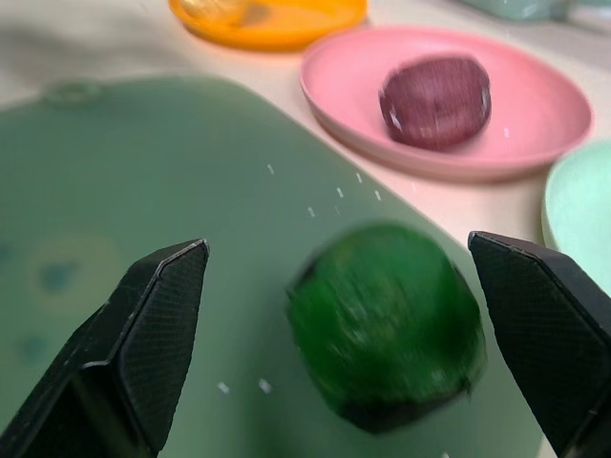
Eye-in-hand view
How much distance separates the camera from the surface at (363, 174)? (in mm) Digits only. 217
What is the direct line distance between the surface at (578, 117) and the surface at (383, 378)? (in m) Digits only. 0.240
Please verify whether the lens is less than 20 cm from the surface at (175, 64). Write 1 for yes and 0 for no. 0
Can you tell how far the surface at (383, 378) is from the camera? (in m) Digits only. 0.093
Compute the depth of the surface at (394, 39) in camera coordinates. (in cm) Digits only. 32.5
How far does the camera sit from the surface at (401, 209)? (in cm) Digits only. 19.9
